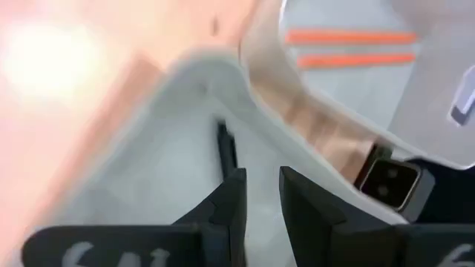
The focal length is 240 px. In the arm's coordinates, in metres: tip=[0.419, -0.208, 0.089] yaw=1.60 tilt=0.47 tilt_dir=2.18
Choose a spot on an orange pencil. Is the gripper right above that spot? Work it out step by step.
Orange pencil: at (300, 36)
Spot straight below the gripper: (208, 149)
Offset right in the image ≈ 0.080 m
Offset up in the image ≈ 0.095 m
Image right, in the arm's axes = (cos(yaw), sin(yaw)) = (cos(1.60), sin(1.60)) = (-0.029, 1.000)
Image up, in the arm's axes = (-sin(yaw), cos(yaw)) = (-1.000, -0.029)
Move = offset right · image right + offset up · image up = 0.080 · (-0.029, 1.000) + 0.095 · (-1.000, -0.029) = (-0.097, 0.077) m
Target = tip + move = (0.419, -0.208) + (-0.097, 0.077) = (0.322, -0.131) m
Length of the move = √((-0.097)² + 0.077²) = 0.124 m
Lined up (within 0.02 m)? 0.124 ≥ 0.02, so no
